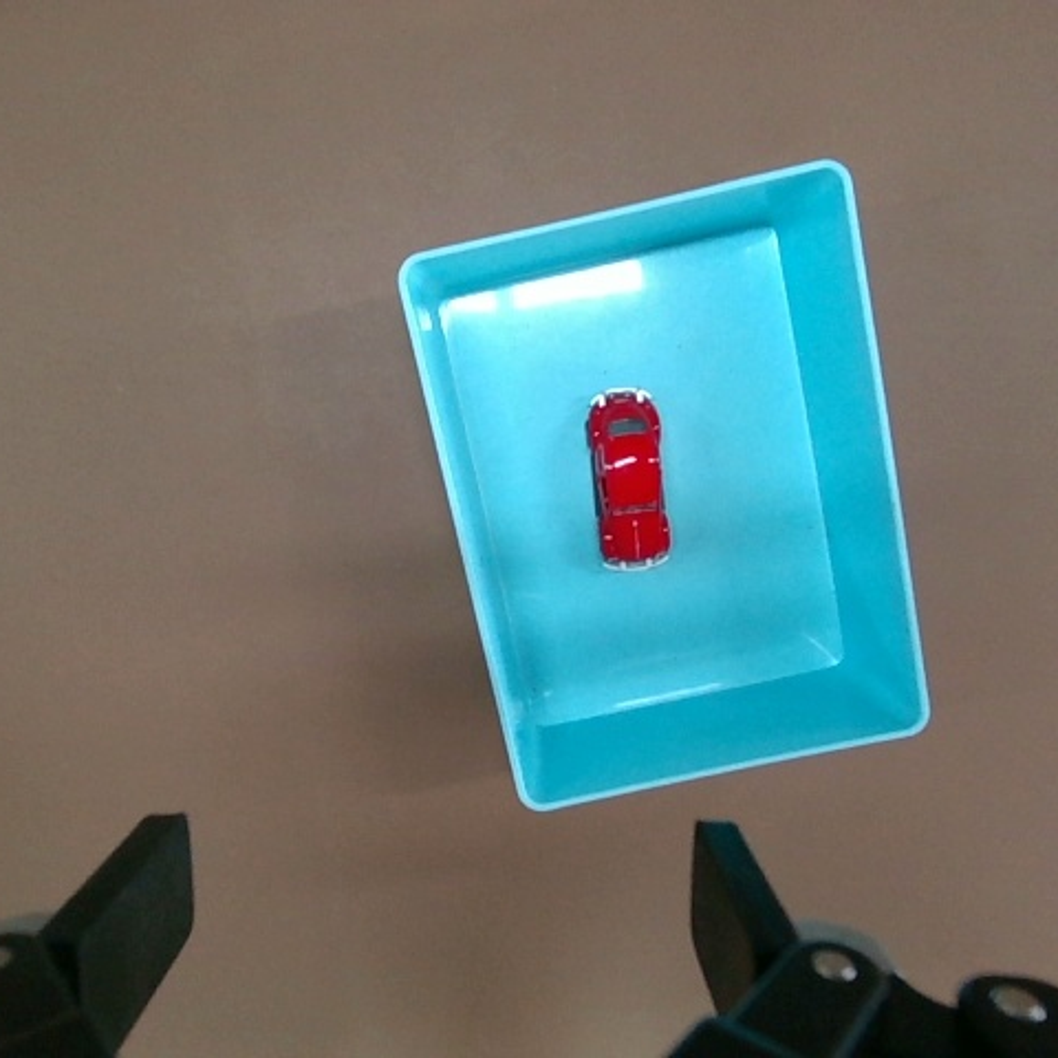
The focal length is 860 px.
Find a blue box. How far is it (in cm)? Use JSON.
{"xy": [761, 649], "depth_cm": 57.9}
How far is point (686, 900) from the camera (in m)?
0.608
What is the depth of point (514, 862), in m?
0.605
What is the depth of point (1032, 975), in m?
0.613
